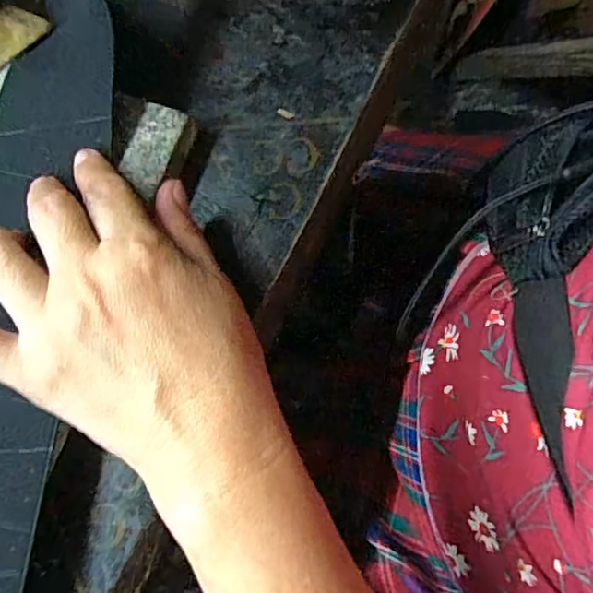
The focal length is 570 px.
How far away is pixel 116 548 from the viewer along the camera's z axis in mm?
245

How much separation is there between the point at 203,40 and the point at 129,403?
19.9 centimetres

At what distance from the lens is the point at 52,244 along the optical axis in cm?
21.0

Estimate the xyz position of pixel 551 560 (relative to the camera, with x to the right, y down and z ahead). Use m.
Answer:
(0.123, 0.127, 0.279)

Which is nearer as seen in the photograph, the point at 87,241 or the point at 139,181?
the point at 87,241

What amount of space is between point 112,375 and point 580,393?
206 millimetres

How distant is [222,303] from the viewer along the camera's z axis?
215 millimetres

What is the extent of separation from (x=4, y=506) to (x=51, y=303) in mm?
94

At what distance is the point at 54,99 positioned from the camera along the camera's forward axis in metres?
0.268

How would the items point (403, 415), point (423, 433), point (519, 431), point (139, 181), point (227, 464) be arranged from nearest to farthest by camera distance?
point (227, 464)
point (139, 181)
point (519, 431)
point (423, 433)
point (403, 415)

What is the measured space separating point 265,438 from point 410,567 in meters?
0.219

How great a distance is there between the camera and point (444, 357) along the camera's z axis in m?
0.329

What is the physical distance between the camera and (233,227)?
10.86 inches

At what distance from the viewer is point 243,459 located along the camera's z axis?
0.642 feet

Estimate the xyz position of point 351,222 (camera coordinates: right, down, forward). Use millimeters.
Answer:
(52, -70, 538)

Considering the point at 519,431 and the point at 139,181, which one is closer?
the point at 139,181

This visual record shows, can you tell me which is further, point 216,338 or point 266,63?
point 266,63

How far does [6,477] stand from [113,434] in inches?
2.62

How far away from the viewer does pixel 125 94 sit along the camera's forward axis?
274 millimetres

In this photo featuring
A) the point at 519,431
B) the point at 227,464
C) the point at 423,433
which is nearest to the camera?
the point at 227,464

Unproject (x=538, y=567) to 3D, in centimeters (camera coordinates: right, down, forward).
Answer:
(11.7, 13.1, 28.1)

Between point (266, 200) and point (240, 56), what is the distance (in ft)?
0.270

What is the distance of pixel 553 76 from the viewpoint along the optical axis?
91.2cm
